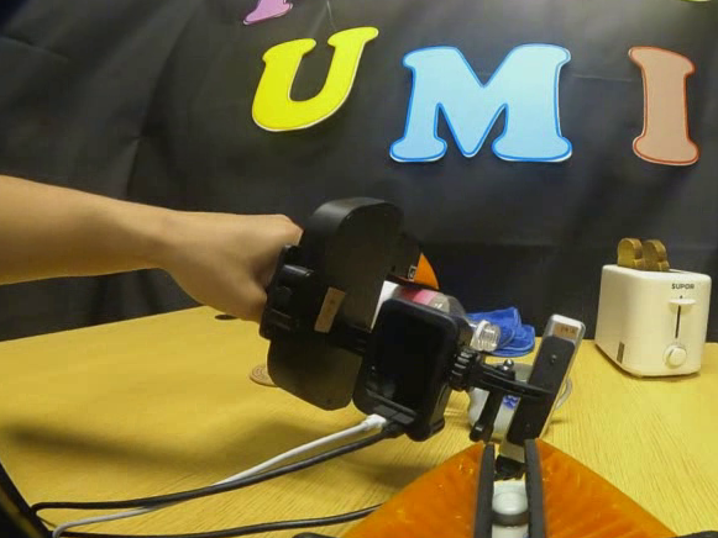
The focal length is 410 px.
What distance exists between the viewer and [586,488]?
0.286 ft

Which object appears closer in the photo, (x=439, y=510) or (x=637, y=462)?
(x=439, y=510)

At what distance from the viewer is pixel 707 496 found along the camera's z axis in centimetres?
15.0

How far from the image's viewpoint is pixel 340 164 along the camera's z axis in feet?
2.589

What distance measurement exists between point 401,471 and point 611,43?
90.6cm

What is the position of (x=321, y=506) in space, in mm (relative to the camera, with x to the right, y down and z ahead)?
(-43, 182, 232)

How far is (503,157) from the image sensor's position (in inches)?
26.30

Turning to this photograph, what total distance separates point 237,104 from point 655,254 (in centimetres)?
96.6

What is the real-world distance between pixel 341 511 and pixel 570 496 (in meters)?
0.195

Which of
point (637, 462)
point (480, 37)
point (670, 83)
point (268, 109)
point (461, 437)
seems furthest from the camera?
point (268, 109)

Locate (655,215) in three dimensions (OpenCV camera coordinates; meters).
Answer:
(0.536, -0.121, 0.573)

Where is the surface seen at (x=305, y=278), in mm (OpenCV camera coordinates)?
(-27, 5, 198)

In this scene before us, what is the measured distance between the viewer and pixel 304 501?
23.8 centimetres

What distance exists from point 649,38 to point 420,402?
35.88 inches

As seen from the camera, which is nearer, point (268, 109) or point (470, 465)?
point (470, 465)

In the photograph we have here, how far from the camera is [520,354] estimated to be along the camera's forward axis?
1.878ft

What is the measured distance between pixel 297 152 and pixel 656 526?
2.857 ft

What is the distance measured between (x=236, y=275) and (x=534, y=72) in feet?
2.370

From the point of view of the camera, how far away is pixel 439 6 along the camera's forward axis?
0.727 m

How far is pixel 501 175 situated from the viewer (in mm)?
673

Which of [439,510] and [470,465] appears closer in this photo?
[439,510]

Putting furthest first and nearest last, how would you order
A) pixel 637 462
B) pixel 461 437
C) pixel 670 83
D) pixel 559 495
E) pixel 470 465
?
pixel 670 83
pixel 461 437
pixel 637 462
pixel 470 465
pixel 559 495

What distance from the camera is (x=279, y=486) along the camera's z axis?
0.843ft
